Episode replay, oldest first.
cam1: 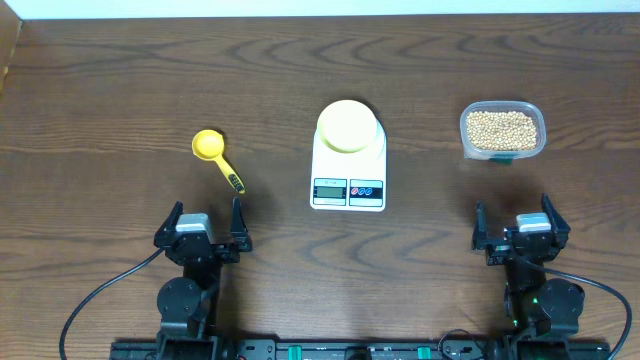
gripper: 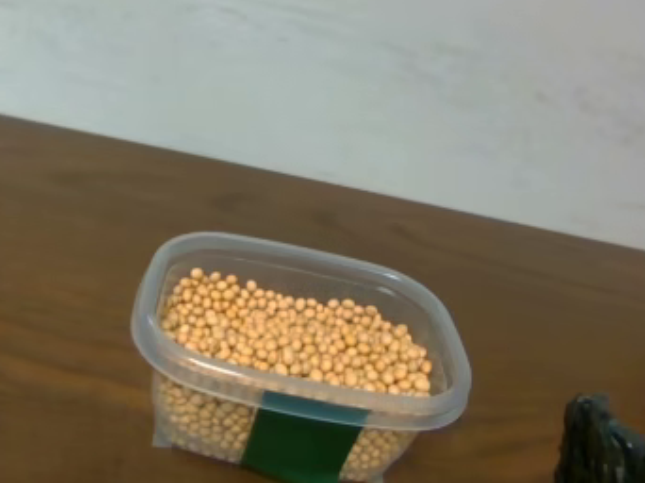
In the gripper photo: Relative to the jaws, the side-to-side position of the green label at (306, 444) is 3 cm right.
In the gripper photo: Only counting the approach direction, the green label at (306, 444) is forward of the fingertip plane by 14 cm.
